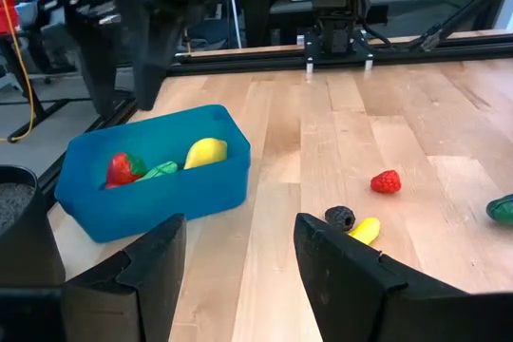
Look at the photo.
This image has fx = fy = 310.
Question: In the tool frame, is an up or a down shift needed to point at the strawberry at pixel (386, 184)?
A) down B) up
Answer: A) down

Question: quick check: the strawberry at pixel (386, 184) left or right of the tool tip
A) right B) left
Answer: A) right

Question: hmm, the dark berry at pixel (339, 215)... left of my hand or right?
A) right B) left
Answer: A) right

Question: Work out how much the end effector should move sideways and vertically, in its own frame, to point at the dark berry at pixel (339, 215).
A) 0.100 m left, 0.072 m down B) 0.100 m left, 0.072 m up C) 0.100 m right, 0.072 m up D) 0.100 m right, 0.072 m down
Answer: D) 0.100 m right, 0.072 m down

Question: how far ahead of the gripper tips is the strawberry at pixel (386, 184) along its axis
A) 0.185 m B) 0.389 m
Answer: A) 0.185 m

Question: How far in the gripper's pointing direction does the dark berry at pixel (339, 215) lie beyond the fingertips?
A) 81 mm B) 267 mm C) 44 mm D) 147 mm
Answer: D) 147 mm

